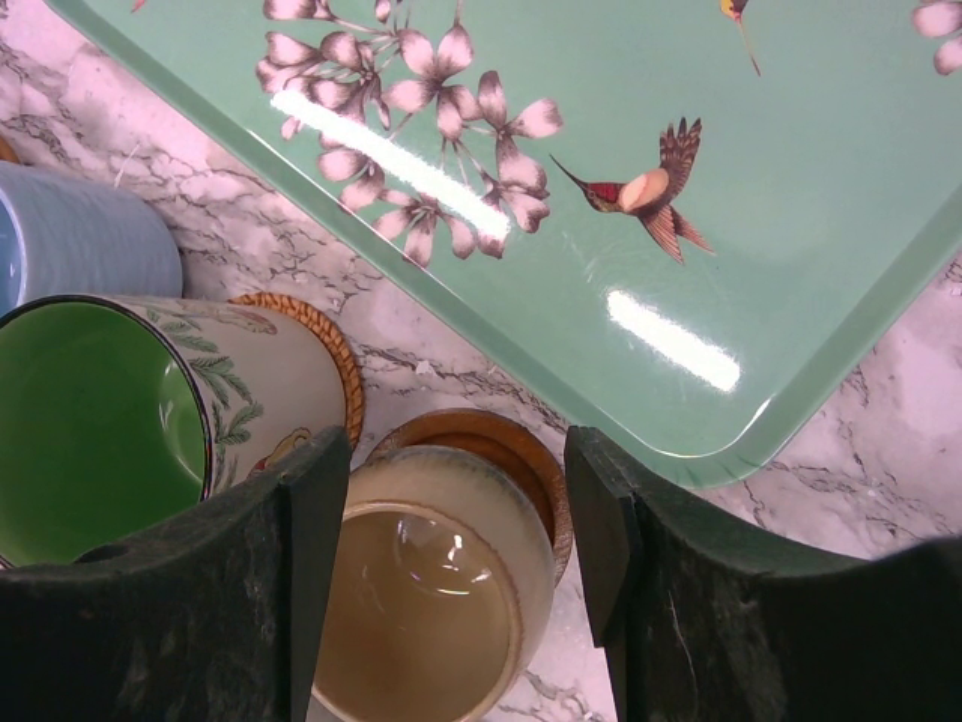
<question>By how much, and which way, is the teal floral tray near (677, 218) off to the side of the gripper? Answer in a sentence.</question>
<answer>The sideways correction needed to align the end effector with the teal floral tray near (677, 218) is 96 mm to the right.</answer>
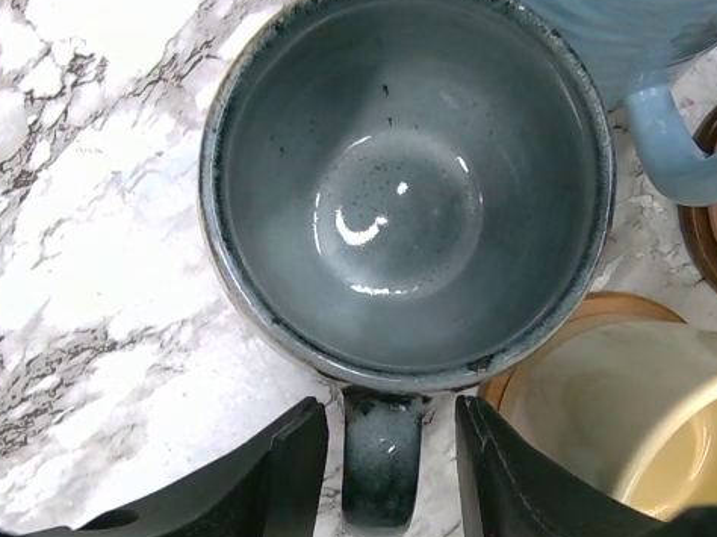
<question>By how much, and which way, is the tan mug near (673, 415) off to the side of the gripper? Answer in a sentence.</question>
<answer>The sideways correction needed to align the end effector with the tan mug near (673, 415) is 55 mm to the right.</answer>
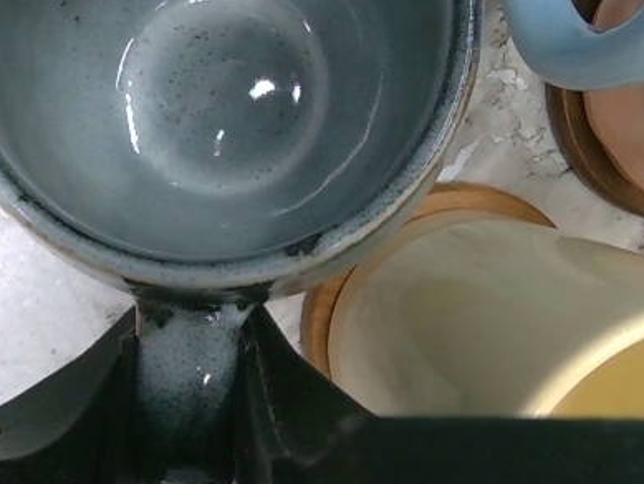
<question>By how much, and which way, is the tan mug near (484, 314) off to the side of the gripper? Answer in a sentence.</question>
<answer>The sideways correction needed to align the end effector with the tan mug near (484, 314) is 58 mm to the right.</answer>
